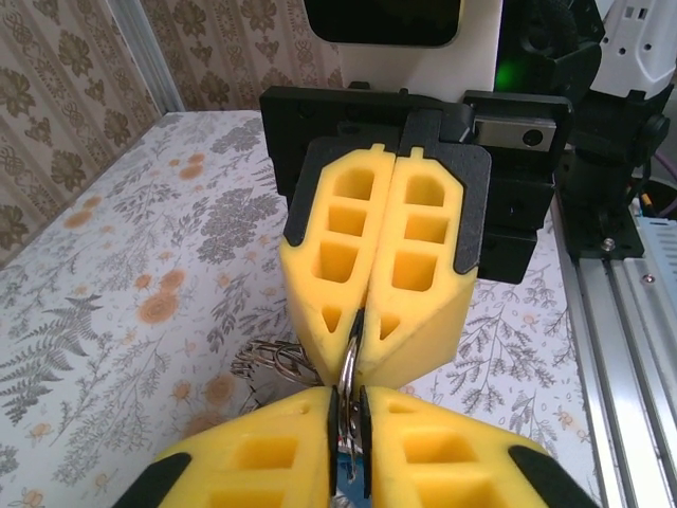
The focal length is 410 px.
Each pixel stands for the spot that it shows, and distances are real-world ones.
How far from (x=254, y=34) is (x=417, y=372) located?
0.803 m

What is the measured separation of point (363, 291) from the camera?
0.099 metres

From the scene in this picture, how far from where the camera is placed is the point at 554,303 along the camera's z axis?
1.317ft

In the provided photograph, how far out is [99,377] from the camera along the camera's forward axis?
41.1 centimetres

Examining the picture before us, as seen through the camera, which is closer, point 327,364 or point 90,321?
point 327,364

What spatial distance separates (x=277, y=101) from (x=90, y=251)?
53.3cm

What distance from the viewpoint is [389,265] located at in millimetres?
101

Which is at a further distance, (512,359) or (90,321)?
(90,321)

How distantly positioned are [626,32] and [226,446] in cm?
43.7

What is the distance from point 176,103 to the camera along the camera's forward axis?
88.8 cm

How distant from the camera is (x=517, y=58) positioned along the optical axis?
0.684 ft

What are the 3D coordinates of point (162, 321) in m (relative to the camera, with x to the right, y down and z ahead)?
(-0.198, 0.073, 0.453)

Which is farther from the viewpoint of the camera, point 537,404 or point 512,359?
point 512,359

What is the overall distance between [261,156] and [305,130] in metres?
0.559

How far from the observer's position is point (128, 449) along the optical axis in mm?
355

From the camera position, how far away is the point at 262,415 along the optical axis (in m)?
0.076

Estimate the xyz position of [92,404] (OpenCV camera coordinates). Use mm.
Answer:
(-239, 144, 391)

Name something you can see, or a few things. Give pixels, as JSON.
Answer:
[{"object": "keyring", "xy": [349, 365]}]
